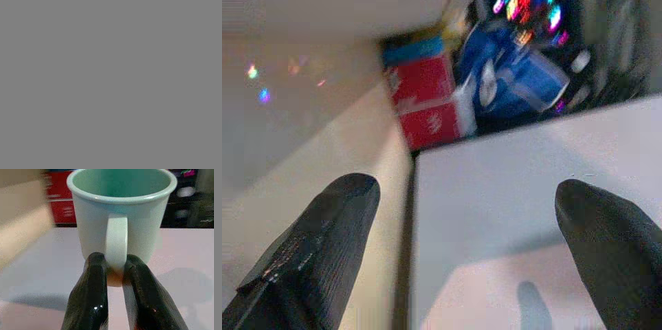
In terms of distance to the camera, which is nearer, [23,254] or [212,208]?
[23,254]

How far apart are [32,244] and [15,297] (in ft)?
0.816

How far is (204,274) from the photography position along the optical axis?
33.8 centimetres

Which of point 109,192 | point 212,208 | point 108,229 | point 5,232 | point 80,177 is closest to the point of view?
point 108,229

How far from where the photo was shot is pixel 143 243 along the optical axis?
0.120 metres

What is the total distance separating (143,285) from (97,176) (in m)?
0.121

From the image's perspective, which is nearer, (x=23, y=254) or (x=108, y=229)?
(x=108, y=229)

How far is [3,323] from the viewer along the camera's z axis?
0.261m

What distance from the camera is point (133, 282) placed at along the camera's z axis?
0.223 ft

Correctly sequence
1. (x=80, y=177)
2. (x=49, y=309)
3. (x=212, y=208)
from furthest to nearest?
1. (x=212, y=208)
2. (x=49, y=309)
3. (x=80, y=177)

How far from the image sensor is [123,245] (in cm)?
8.2

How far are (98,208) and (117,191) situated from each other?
7.6 centimetres

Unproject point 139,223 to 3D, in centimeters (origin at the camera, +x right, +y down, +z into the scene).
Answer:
(2.1, -1.6, 10.1)

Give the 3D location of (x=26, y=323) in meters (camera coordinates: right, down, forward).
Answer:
(-0.137, 0.124, 0.259)

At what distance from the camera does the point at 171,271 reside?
35.4cm

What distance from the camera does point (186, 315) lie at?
0.255 metres

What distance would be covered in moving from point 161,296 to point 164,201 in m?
0.066

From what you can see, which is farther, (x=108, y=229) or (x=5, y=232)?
(x=5, y=232)

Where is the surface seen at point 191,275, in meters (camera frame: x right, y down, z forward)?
(0.179, 0.056, 0.337)

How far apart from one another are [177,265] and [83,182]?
0.312 m

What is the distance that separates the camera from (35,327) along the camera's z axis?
0.820 ft

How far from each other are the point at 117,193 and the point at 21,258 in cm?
39.8

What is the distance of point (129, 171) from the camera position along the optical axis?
0.149 m
